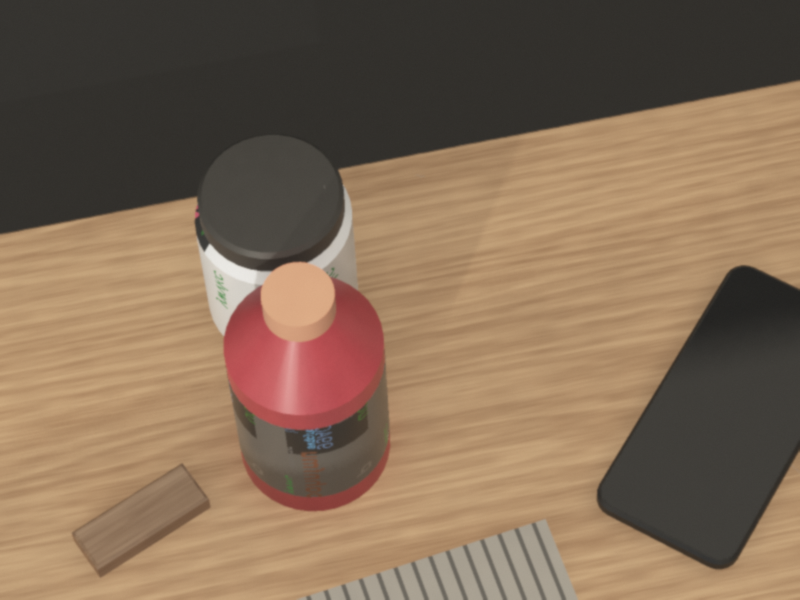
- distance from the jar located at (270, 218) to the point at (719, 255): 8.9 in
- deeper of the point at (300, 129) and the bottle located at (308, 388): The point at (300, 129)
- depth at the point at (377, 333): 43.0 in
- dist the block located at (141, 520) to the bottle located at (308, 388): 4.8 in
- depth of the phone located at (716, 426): 46.0 in
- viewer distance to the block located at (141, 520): 45.2 in
